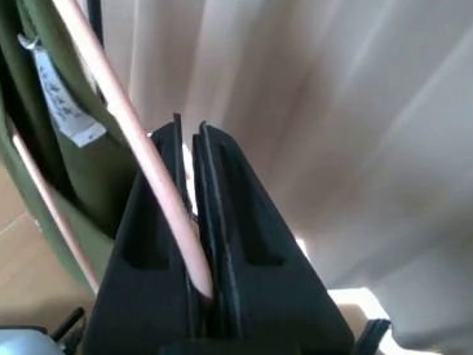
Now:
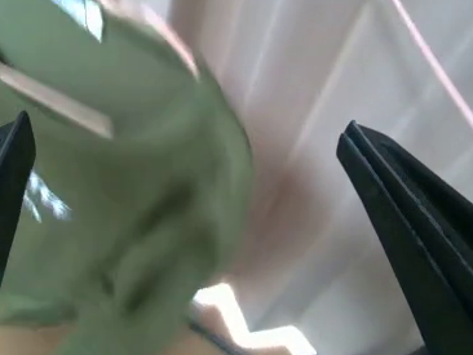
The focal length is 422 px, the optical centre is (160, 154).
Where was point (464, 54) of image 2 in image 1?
out of view
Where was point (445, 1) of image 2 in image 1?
out of view
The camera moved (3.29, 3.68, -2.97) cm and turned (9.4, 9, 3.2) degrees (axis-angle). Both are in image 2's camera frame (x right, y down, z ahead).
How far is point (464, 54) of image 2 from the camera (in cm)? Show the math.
Same point in image 1: out of view, so can't triangulate
Depth by eye ≈ 44.5 cm
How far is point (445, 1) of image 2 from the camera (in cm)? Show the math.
Same point in image 1: out of view, so can't triangulate
Depth by eye ≈ 42.3 cm
